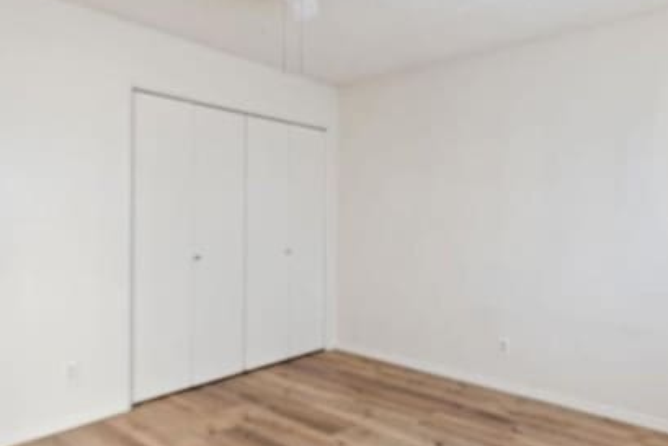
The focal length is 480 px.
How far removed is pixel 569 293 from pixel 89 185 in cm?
334

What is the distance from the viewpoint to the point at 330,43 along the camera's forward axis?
366cm

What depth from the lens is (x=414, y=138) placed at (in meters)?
4.22

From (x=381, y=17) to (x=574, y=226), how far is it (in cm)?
195

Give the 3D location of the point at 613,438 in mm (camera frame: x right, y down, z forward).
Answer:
(1689, 1302, 2720)

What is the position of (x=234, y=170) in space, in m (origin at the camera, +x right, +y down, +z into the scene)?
(-0.81, -0.43, 4.07)

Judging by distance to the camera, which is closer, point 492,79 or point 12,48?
point 12,48

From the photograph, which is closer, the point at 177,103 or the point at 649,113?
the point at 649,113

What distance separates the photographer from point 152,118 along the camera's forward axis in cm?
357

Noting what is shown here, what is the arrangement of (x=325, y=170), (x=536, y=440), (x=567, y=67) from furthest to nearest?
(x=325, y=170) > (x=567, y=67) > (x=536, y=440)

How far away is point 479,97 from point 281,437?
2.86m

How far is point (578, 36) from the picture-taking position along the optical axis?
3.18 meters

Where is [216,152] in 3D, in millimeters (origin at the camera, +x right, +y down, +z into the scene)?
(-925, -563, 3949)

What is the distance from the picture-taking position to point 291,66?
4.26 meters

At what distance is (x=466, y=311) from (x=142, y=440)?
247cm

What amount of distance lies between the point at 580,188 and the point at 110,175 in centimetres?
322

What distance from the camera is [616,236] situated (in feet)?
9.90

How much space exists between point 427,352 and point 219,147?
2.46m

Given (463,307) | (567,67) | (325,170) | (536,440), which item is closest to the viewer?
(536,440)

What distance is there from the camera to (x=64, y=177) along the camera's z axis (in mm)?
3172

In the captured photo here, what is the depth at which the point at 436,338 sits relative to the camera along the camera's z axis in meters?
4.06

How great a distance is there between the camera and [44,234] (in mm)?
3101

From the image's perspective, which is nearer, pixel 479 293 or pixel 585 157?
pixel 585 157
